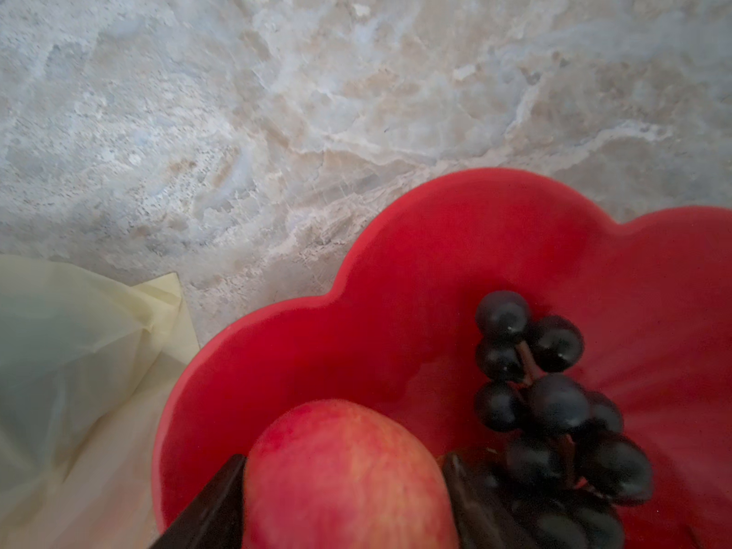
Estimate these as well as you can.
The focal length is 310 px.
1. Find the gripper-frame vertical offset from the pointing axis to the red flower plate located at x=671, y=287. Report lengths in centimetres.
up by 4.3 centimetres
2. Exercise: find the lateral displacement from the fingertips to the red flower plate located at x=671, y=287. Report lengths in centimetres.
right by 10.8 centimetres
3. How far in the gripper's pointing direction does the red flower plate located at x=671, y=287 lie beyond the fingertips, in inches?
1.1 inches
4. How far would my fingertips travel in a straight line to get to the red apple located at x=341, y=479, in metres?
0.030 metres
